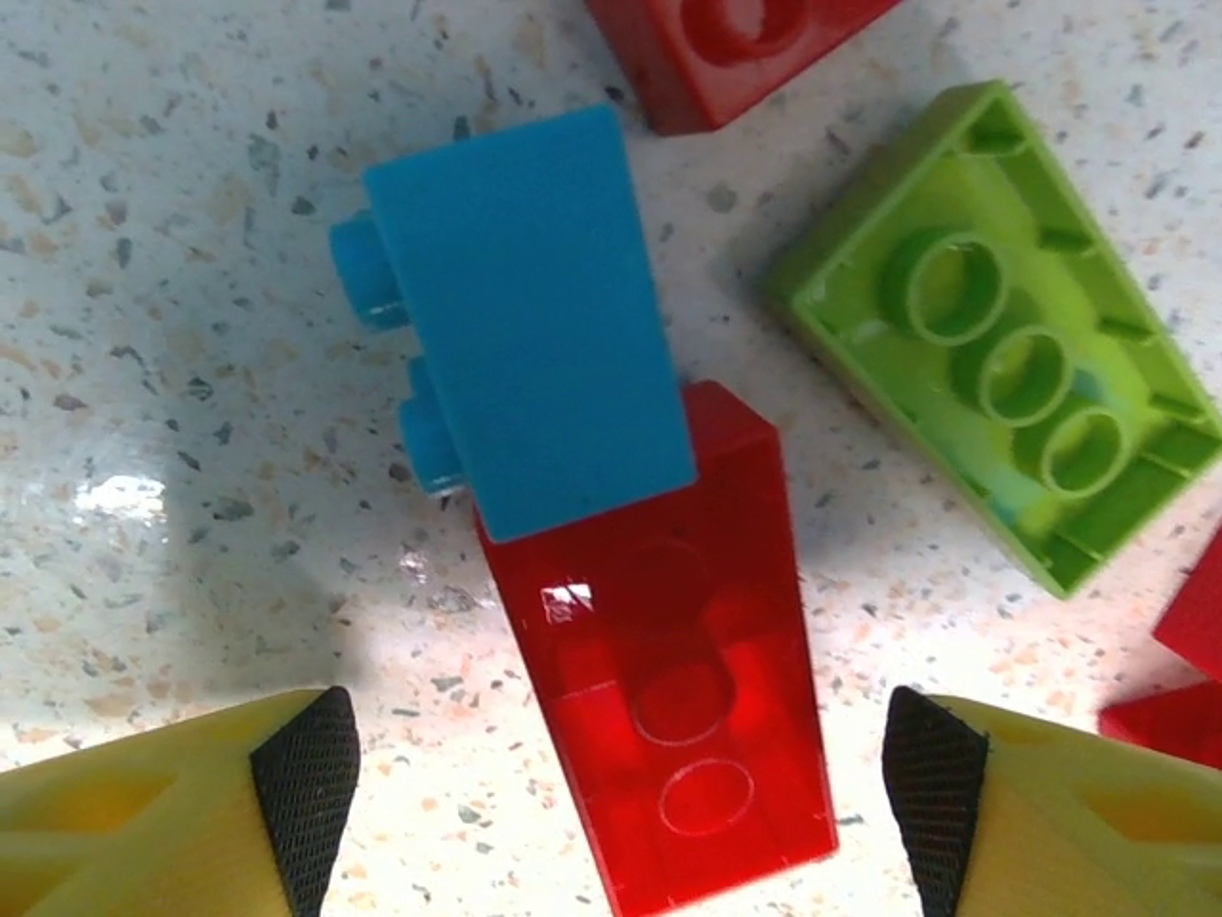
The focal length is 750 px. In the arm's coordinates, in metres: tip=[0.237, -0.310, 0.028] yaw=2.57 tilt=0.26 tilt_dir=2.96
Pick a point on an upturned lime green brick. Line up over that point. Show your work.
Upturned lime green brick: at (1003, 411)
Going straight down, the gripper lands at: (621, 730)
Offset right in the picture ~ 0.051 m
Offset up in the picture ~ 0.037 m
Picture right, in the arm's axes = (cos(yaw), sin(yaw)) = (cos(2.57), sin(2.57)) = (-0.841, 0.541)
Picture up, in the arm's axes = (-sin(yaw), cos(yaw)) = (-0.541, -0.841)
Move = offset right * picture right + offset up * picture up = 0.051 * (-0.841, 0.541) + 0.037 * (-0.541, -0.841) = (-0.063, -0.004) m
Goal = tip + move = (0.237, -0.310) + (-0.063, -0.004) = (0.174, -0.314) m
Length of the move = sqrt((-0.063)**2 + (-0.004)**2) = 0.063 m
Lined up before the move (within 0.02 m)? 0.063 >= 0.02, so no
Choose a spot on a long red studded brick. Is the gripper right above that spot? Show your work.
Long red studded brick: at (659, 707)
Going straight down, the gripper lands at: (621, 730)
Offset right in the picture ~ 0.004 m
Offset up in the picture ~ 0.007 m
Picture right, in the arm's axes = (cos(yaw), sin(yaw)) = (cos(2.57), sin(2.57)) = (-0.841, 0.541)
Picture up, in the arm's axes = (-sin(yaw), cos(yaw)) = (-0.541, -0.841)
Move = offset right * picture right + offset up * picture up = 0.004 * (-0.841, 0.541) + 0.007 * (-0.541, -0.841) = (-0.007, -0.004) m
Goal = tip + move = (0.237, -0.310) + (-0.007, -0.004) = (0.230, -0.314) m
Length of the move = sqrt((-0.007)**2 + (-0.004)**2) = 0.008 m
Lined up (within 0.02 m)? 0.008 < 0.02, so yes
